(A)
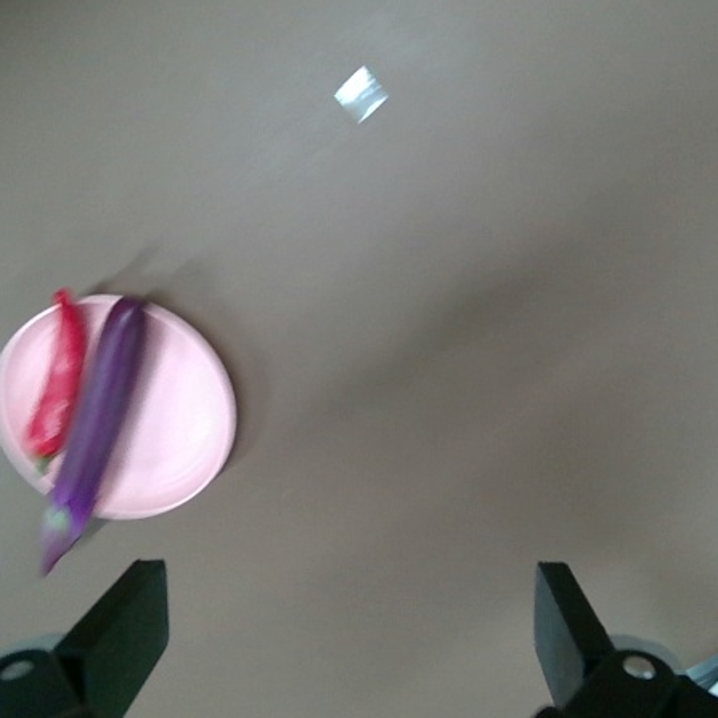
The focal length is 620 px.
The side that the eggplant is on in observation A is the left.
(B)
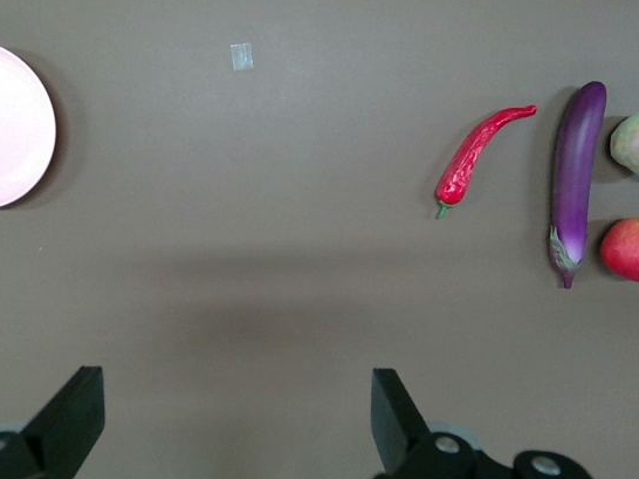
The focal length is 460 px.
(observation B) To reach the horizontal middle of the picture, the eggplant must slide left.
